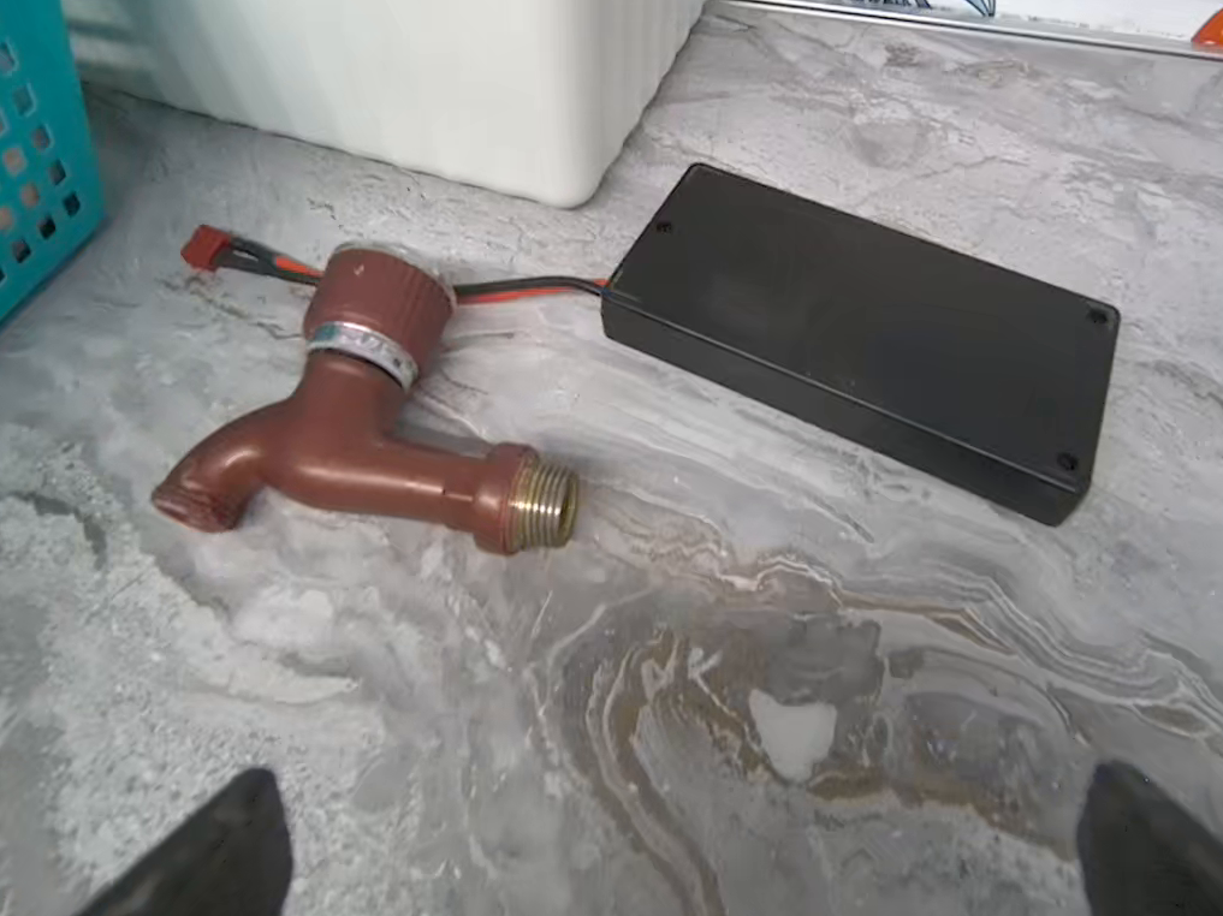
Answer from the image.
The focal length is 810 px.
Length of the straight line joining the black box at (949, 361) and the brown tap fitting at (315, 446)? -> ~175 millimetres
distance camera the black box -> Estimated at 233 millimetres.
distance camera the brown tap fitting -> Close to 212 millimetres.
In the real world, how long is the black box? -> Roughly 143 millimetres.
